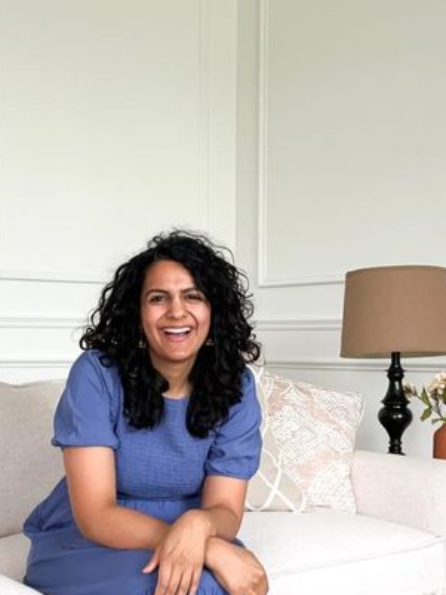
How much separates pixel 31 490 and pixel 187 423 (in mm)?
623

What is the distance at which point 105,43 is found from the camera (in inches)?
174

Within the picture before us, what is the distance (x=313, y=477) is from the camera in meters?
3.01

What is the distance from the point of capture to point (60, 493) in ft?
7.88

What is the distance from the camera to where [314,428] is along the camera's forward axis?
309cm

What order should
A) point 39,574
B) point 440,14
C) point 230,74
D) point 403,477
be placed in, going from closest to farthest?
point 39,574 < point 403,477 < point 440,14 < point 230,74

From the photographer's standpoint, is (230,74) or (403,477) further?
(230,74)

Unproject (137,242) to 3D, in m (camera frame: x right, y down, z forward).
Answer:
(-0.34, -0.22, 4.49)

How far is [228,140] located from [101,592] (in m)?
2.96

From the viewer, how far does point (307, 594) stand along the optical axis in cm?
250

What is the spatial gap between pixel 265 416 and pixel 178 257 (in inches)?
36.2

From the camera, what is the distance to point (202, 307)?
229cm

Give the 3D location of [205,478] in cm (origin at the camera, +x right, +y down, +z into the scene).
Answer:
(-4, 37, 232)

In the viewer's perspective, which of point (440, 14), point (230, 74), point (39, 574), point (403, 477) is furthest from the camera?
point (230, 74)

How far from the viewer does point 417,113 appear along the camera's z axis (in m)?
4.02

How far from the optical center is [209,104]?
15.5 feet

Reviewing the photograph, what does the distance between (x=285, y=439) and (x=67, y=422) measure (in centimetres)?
98

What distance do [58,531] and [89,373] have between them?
0.36 meters

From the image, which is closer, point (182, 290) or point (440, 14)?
point (182, 290)

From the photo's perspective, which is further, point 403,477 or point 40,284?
point 40,284

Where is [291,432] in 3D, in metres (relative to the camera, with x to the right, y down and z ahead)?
(0.18, 0.36, 3.07)

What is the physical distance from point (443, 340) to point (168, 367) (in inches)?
49.5

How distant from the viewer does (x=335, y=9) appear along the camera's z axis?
14.2ft
